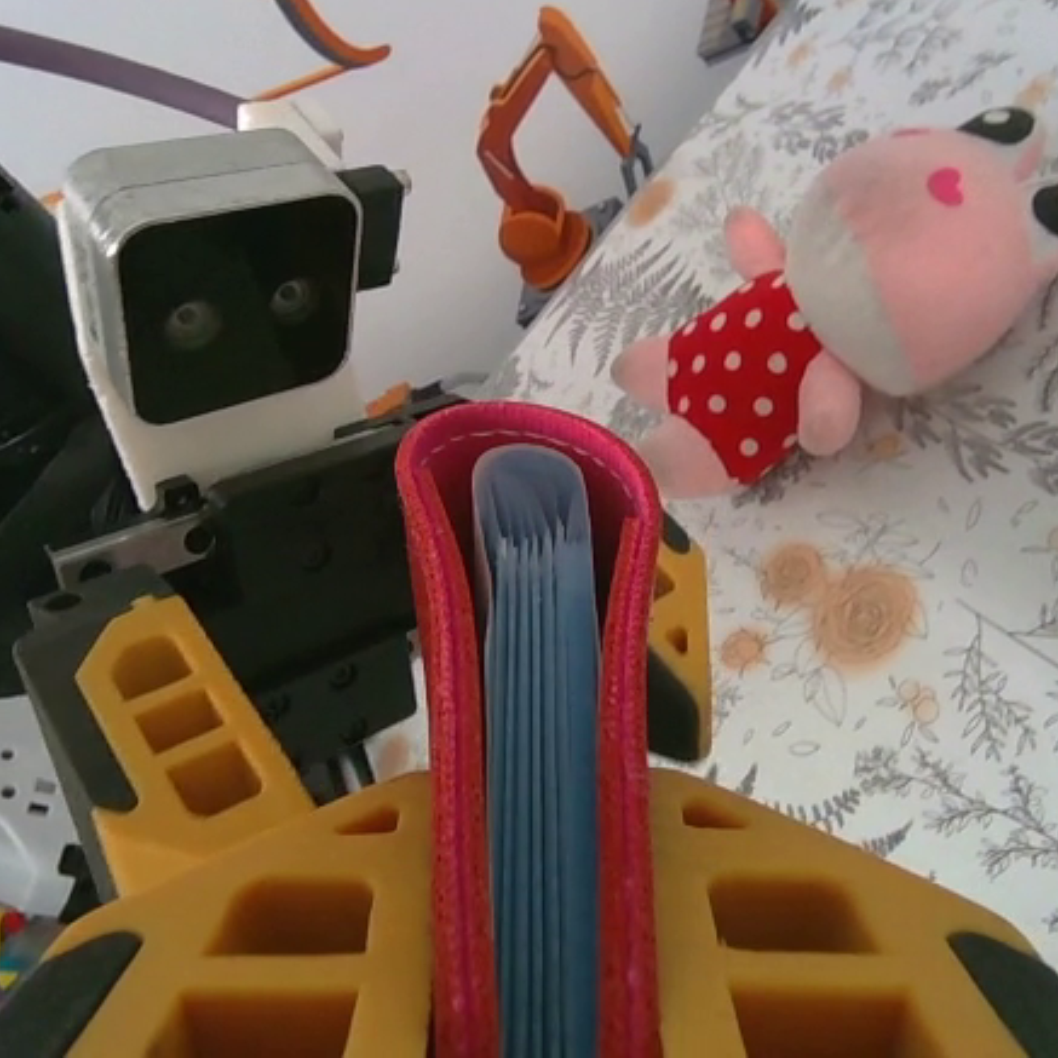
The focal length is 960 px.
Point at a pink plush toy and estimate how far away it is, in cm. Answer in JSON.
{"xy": [923, 236], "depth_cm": 35.2}
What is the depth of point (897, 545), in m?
0.384
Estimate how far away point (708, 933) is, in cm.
6.3
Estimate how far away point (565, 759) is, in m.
0.072
